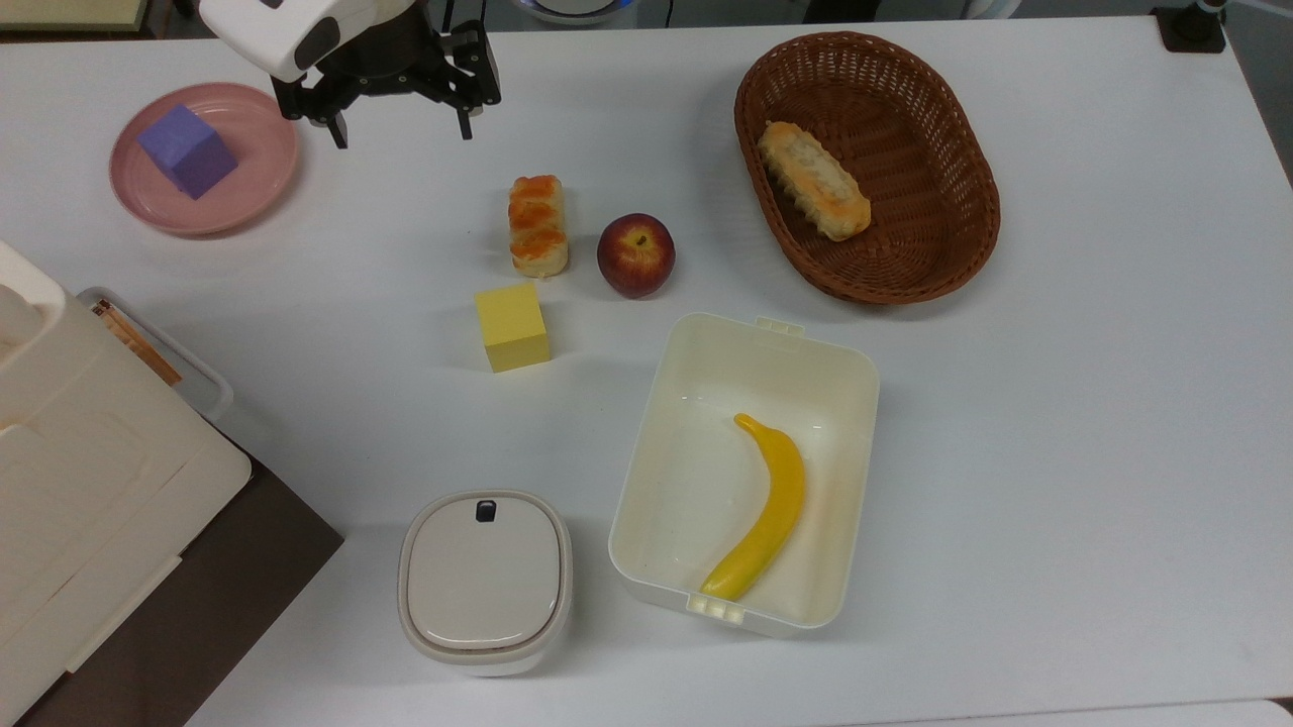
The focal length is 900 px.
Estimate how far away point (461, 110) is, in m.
0.653
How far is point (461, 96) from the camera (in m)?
0.639
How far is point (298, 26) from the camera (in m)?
0.477
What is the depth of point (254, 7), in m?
0.479
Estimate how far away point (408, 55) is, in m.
0.563
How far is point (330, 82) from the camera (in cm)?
62.1
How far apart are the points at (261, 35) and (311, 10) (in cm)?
3.0
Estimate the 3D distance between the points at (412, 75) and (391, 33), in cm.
6.4
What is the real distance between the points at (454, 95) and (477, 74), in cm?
2.9
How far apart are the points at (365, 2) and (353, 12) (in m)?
0.009
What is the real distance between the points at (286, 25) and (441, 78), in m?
0.161
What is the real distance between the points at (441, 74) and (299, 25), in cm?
16.0
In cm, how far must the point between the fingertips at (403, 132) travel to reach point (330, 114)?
6.5
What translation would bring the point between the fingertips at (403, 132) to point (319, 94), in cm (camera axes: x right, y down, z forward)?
-4.6, -1.4, -5.1
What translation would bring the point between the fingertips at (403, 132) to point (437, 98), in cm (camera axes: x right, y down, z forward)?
4.0, -0.9, -6.0
